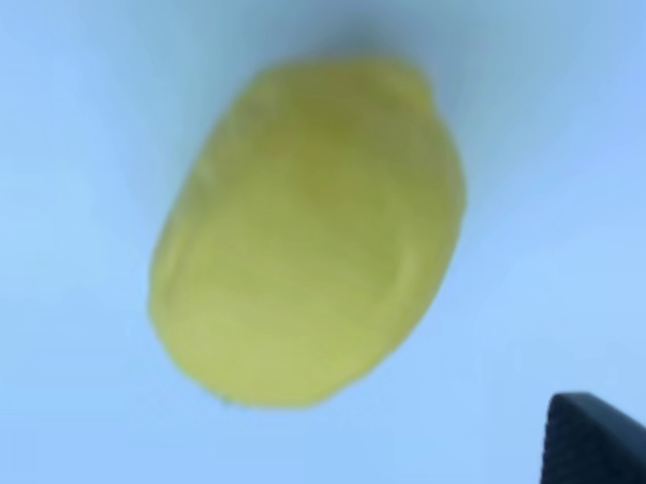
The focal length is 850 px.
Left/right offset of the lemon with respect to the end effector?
1.8 cm to the right
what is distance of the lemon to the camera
about 18.5 cm
